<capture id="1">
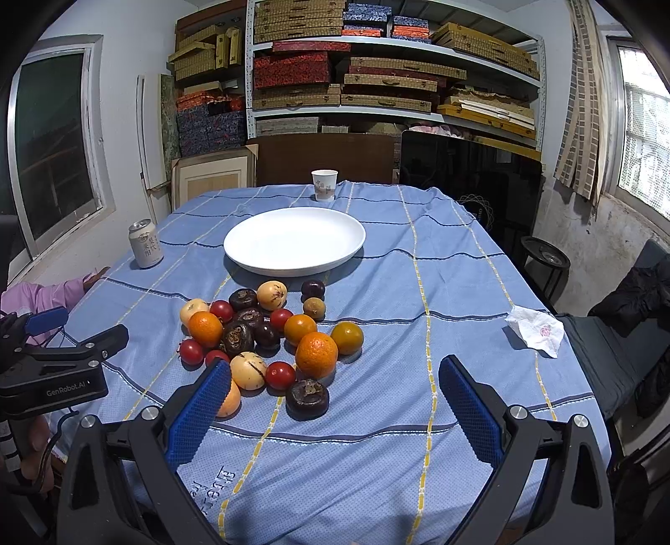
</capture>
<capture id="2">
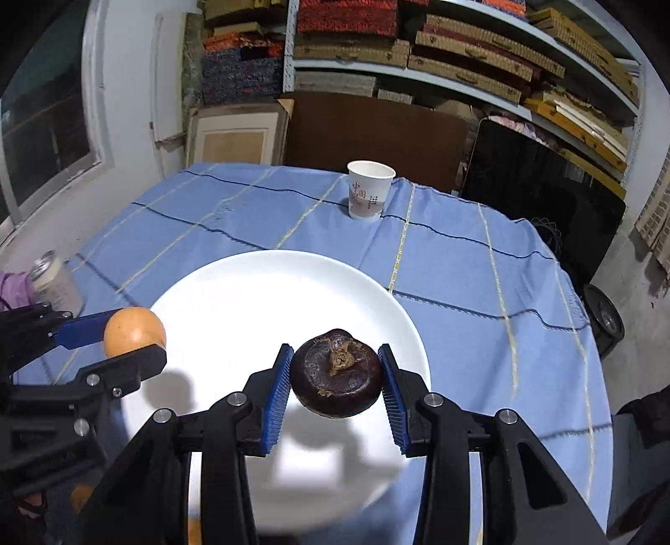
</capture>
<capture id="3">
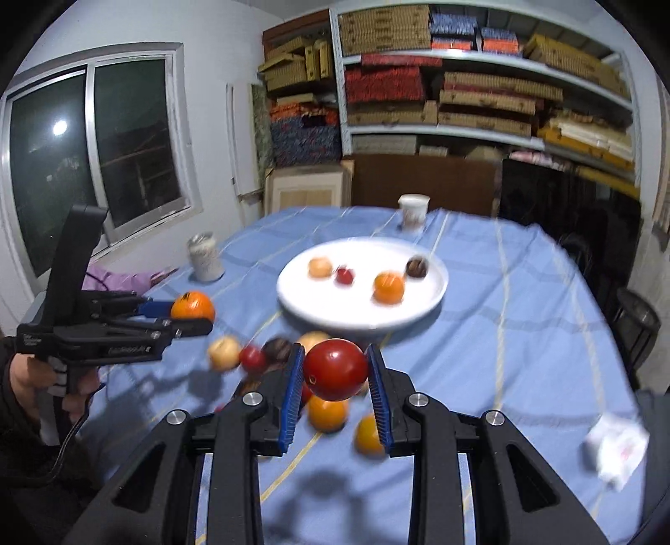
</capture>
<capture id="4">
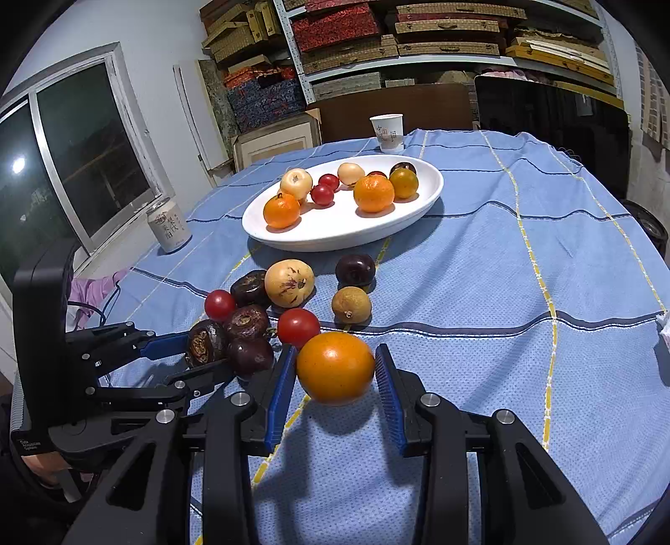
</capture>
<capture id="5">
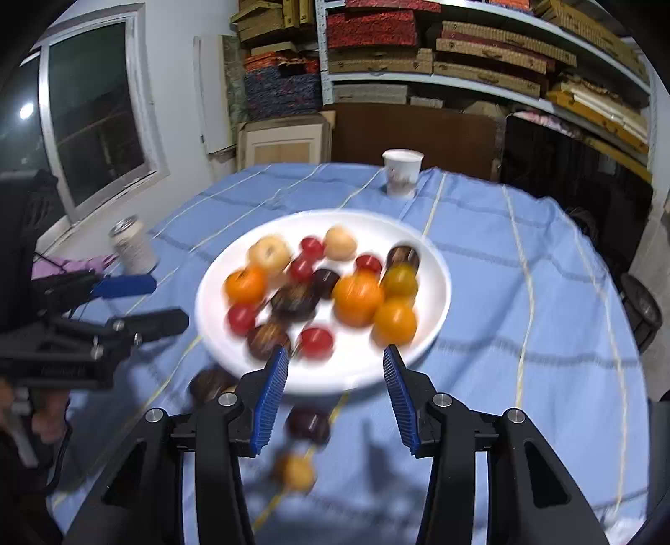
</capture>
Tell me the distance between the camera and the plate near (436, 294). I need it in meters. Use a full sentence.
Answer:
The distance between the lens and the plate near (436, 294) is 0.236 m.
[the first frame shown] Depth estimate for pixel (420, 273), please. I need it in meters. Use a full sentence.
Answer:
Along the camera's viewing axis, pixel (420, 273) is 0.418 m out.
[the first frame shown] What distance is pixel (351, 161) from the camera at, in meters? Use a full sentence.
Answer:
Looking through the camera, pixel (351, 161) is about 1.402 m away.
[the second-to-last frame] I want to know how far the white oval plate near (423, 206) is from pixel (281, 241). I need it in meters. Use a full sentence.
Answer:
The 3D distance between the white oval plate near (423, 206) and pixel (281, 241) comes to 0.136 m.
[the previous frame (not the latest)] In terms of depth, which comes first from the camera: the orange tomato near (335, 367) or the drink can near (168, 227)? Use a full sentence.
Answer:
Comparing how far the orange tomato near (335, 367) and the drink can near (168, 227) are from the camera, the nearer is the orange tomato.
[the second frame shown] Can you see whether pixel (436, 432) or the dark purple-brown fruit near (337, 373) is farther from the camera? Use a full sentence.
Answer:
Of pixel (436, 432) and the dark purple-brown fruit near (337, 373), the camera is farther from the dark purple-brown fruit near (337, 373).
